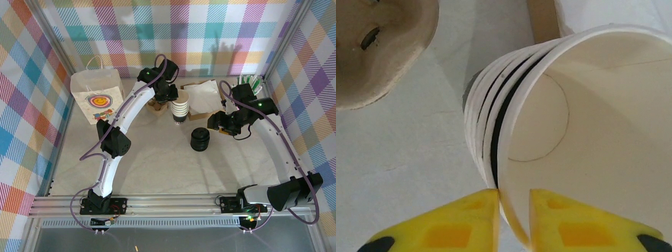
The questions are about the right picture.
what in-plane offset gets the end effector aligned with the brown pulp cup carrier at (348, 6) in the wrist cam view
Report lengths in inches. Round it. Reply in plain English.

Jog 5 inches to the left and 1 inch up.

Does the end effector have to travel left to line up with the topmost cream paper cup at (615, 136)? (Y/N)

N.

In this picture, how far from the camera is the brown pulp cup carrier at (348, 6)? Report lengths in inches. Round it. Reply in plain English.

It's about 8 inches away.

